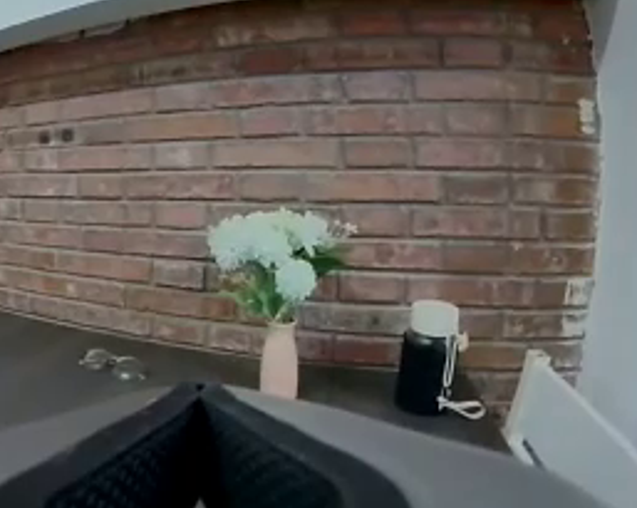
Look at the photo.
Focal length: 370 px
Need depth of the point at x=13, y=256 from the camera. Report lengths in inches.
27.6 inches
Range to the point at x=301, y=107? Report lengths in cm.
63.2 centimetres
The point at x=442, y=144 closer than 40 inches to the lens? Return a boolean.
True
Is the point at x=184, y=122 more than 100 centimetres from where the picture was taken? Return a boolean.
False
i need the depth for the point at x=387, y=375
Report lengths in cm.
66.9 centimetres
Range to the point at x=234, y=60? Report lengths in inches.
24.4 inches
